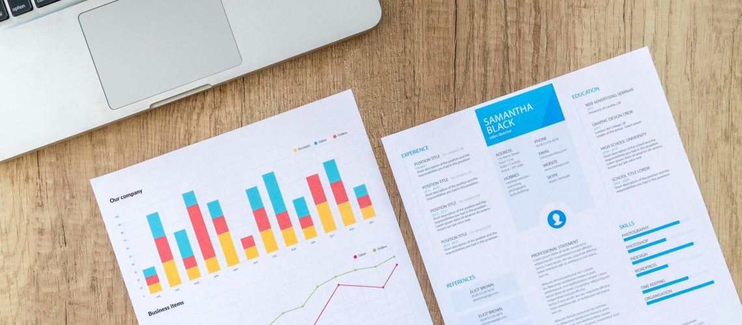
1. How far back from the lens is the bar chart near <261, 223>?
50.0 centimeters
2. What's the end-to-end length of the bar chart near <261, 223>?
18.0 centimeters
